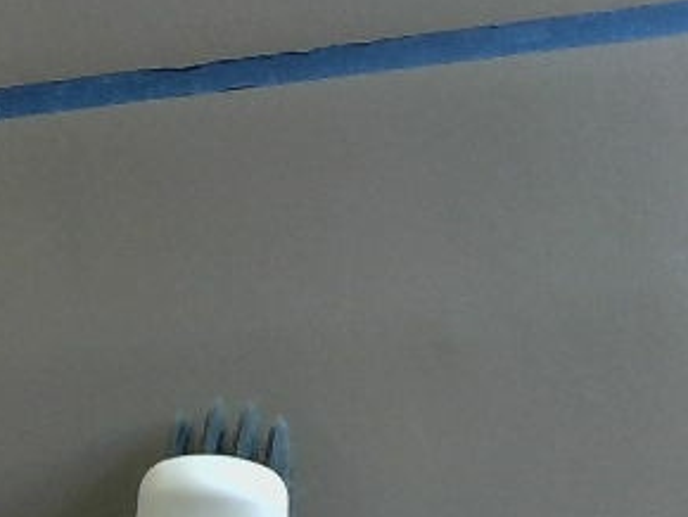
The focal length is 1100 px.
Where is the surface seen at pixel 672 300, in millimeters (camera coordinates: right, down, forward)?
(98, 12, 340)

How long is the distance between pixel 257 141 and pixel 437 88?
0.189ft

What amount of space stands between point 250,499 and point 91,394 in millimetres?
75

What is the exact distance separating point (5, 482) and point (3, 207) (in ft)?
0.28

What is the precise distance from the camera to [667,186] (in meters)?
0.34

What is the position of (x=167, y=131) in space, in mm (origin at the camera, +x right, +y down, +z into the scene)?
(-55, -39, 337)

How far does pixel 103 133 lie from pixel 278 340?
0.08m

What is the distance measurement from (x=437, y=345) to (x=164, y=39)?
127 millimetres

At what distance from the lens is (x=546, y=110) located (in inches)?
13.33

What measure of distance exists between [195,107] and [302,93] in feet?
0.11

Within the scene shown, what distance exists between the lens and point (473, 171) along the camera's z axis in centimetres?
33.8

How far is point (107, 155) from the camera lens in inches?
13.24

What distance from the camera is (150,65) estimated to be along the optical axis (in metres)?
0.34

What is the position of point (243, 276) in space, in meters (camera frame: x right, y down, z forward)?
(-0.031, 0.005, 0.337)

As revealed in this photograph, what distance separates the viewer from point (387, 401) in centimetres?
33.9

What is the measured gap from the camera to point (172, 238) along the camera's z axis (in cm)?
33.7

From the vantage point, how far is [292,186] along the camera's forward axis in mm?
337

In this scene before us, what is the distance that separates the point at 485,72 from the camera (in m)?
0.34
